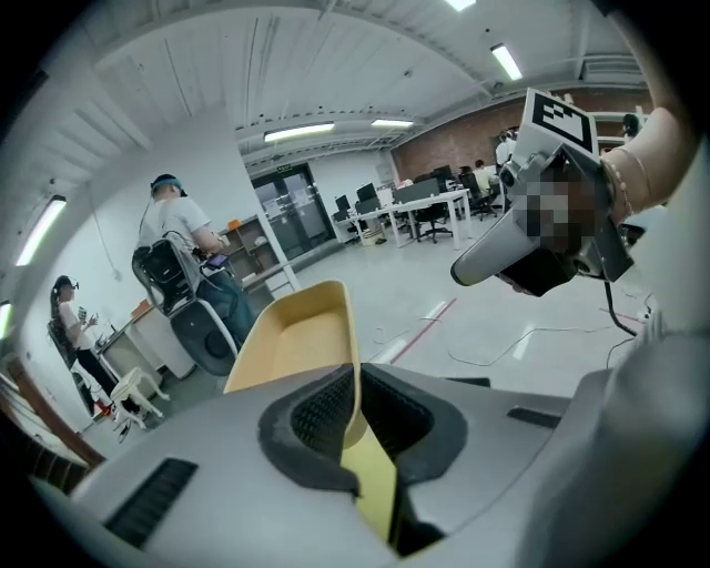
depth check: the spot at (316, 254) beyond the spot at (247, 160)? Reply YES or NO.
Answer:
YES.
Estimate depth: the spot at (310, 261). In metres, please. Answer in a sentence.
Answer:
It's about 4.42 m away.
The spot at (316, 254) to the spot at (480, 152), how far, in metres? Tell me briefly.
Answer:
5.12 m or so.
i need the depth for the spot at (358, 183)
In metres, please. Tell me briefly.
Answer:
About 4.73 m.
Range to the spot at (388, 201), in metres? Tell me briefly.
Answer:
Depth: 2.77 m.
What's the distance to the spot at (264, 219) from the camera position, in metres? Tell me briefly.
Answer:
Somewhere near 1.68 m.
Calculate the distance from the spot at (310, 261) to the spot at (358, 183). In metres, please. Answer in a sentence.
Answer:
It comes to 2.85 m.
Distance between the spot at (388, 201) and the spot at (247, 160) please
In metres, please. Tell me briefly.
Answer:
~2.91 m
